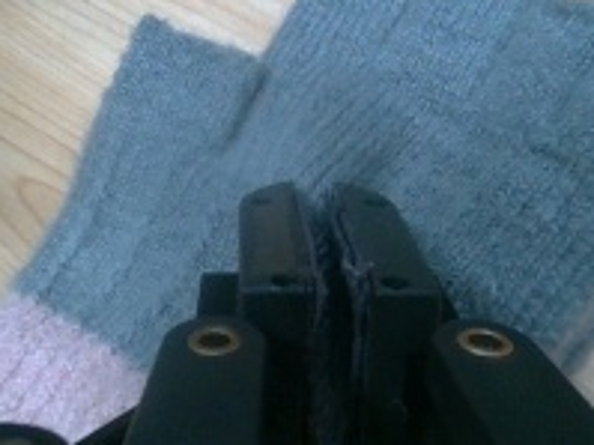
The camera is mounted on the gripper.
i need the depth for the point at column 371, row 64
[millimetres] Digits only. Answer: 121
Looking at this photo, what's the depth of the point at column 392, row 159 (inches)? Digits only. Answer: 4.4
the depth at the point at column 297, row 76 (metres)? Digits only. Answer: 0.122
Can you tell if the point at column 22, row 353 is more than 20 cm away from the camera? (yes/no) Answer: no
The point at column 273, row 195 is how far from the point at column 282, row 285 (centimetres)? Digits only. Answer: 2.4
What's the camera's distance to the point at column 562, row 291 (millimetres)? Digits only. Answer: 97
